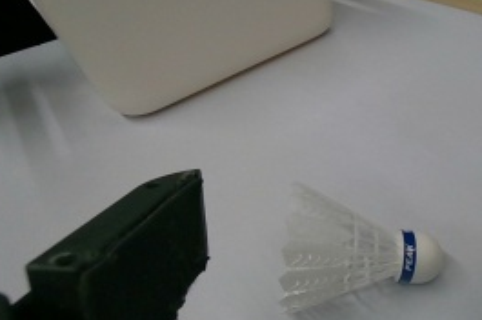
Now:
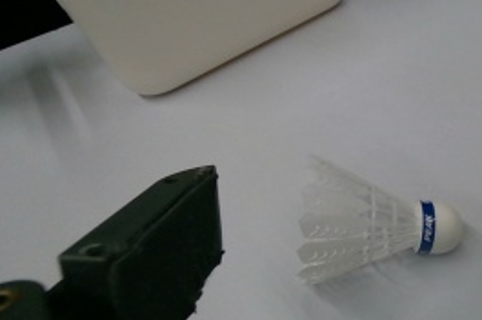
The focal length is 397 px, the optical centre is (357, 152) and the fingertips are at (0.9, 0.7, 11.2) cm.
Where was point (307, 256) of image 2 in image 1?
[288, 285]
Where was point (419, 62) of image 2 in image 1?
[403, 92]
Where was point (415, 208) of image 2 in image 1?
[397, 237]
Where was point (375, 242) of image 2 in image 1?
[356, 271]
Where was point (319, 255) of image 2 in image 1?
[300, 284]
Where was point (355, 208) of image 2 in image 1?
[338, 236]
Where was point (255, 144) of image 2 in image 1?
[239, 169]
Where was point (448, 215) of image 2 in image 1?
[428, 245]
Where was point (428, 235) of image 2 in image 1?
[408, 264]
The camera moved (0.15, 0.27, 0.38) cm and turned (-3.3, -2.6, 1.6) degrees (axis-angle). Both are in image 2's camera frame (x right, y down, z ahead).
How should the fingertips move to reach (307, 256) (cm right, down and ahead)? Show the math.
Same point in image 1: (288, 285)
Lens distortion: small
Without the rotation = (288, 285) rotated by (3.3, 2.6, -1.6) degrees = (311, 261)
Parallax in y = 261 - 256 = 5 px, too small to triangulate
Estimated depth ≈ 17.1 cm
Right of the camera = (x - centre x) · depth / focal length = (307 - 357) · 17.1 / 397 = -2.2 cm
Down from the camera = (y - centre y) · depth / focal length = (256 - 152) · 17.1 / 397 = 4.5 cm
From the fingertips = (right, down, depth) - fingertips = (-2.2, 4.5, 17.1) - (0.9, 0.7, 11.2) = (-3.1, 3.8, 5.9) cm
Between the fingers? no
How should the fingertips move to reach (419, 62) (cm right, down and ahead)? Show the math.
Same point in image 1: (403, 92)
Lens distortion: small
Without the rotation = (403, 92) rotated by (3.3, 2.6, -1.6) degrees = (420, 66)
Parallax in y = 66 - 62 = 4 px, too small to triangulate
Estimated depth ≈ 33.4 cm
Right of the camera = (x - centre x) · depth / focal length = (419 - 357) · 33.4 / 397 = 5.2 cm
Down from the camera = (y - centre y) · depth / focal length = (62 - 152) · 33.4 / 397 = -7.6 cm
From the fingertips = (right, down, depth) - fingertips = (5.2, -7.6, 33.4) - (0.9, 0.7, 11.2) = (4.3, -8.3, 22.2) cm
Between the fingers? no
